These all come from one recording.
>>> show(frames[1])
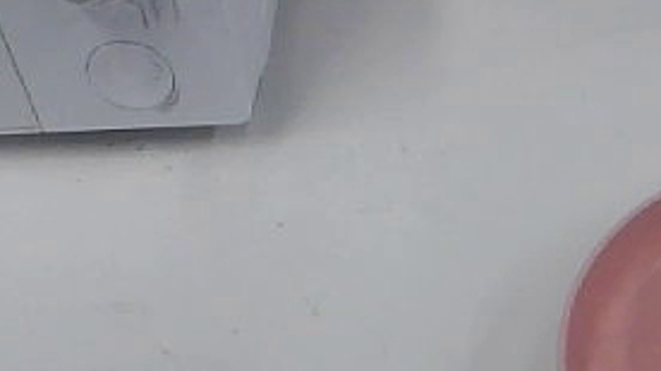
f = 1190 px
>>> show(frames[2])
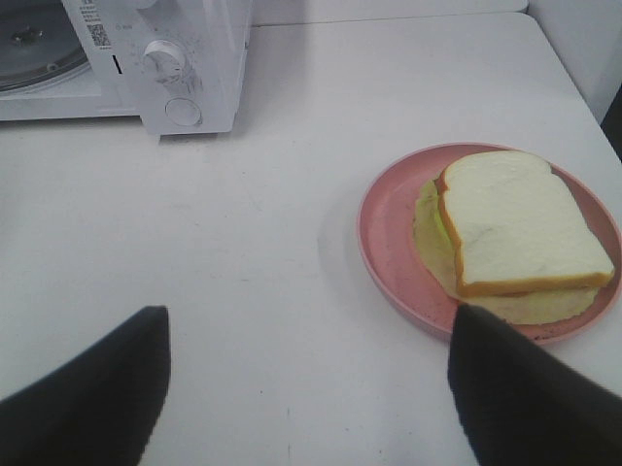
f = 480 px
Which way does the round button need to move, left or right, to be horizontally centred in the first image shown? Right.
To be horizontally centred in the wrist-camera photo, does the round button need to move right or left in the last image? Right.
